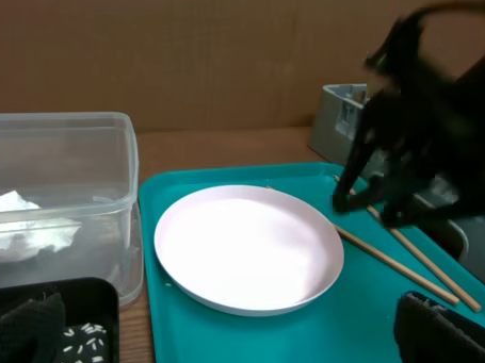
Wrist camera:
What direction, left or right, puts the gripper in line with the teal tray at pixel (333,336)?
The lateral correction needed for the teal tray at pixel (333,336) is to the right.
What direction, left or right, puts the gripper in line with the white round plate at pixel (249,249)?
The lateral correction needed for the white round plate at pixel (249,249) is to the right.
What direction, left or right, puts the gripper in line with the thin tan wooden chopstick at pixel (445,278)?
The lateral correction needed for the thin tan wooden chopstick at pixel (445,278) is to the right.
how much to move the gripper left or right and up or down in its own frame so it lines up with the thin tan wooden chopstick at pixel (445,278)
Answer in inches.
The alignment correction needed for the thin tan wooden chopstick at pixel (445,278) in the gripper's frame is 8.4 in to the right and 6.5 in down.
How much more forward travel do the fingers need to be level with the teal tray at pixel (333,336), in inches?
Looking down the gripper's axis, the fingertips are behind the teal tray at pixel (333,336) by 5.0 in.
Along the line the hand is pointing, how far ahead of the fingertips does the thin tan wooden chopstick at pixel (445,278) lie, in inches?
The forward distance from the fingertips along the gripper's axis to the thin tan wooden chopstick at pixel (445,278) is 7.8 in.
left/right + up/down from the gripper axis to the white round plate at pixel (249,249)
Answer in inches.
The in-plane displacement from the gripper axis to the white round plate at pixel (249,249) amounts to 0.7 in to the right and 5.8 in down.
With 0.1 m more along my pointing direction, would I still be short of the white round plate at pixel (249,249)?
Yes.
